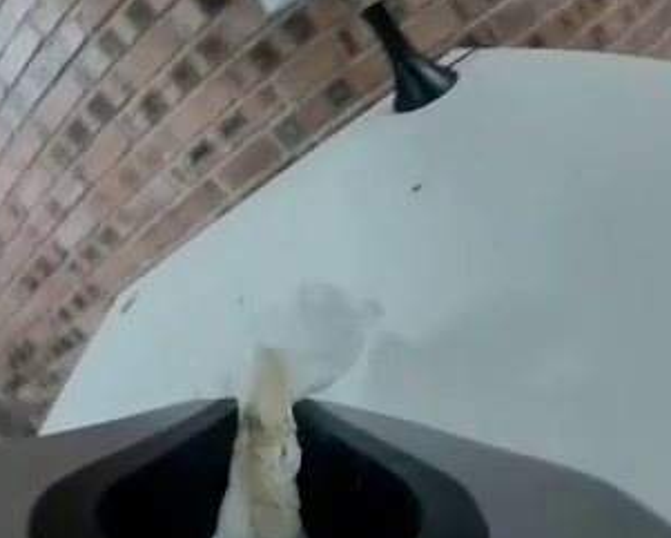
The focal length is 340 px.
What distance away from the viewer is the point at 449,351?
0.546ft

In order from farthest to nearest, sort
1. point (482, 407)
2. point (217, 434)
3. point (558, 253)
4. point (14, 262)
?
point (14, 262) > point (558, 253) > point (482, 407) > point (217, 434)

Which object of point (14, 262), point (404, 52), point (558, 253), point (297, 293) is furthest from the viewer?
point (14, 262)

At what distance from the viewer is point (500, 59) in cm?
35.5

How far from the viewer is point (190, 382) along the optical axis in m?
0.26

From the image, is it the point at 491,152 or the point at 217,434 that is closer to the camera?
the point at 217,434

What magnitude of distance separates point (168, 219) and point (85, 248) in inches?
8.20

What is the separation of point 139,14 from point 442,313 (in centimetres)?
57.0

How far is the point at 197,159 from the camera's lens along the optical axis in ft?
1.70

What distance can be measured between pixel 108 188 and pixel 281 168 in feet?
1.08

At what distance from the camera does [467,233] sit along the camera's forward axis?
21.3cm

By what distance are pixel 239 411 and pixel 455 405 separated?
9.4 centimetres

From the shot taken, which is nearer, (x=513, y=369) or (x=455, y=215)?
(x=513, y=369)

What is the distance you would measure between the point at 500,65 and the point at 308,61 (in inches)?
10.95

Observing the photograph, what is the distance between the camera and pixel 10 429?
3.127 ft

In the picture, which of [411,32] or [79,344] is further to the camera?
[79,344]

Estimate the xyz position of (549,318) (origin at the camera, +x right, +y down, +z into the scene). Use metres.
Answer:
(0.098, 0.023, 0.147)

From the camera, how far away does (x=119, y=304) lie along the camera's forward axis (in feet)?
1.90

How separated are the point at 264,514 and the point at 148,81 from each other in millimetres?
573

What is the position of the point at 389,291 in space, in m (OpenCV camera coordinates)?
(0.034, 0.014, 0.218)

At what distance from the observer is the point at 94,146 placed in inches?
18.34

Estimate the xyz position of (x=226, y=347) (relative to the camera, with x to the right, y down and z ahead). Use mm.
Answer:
(-91, 68, 273)

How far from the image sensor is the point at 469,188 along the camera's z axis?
0.24 meters
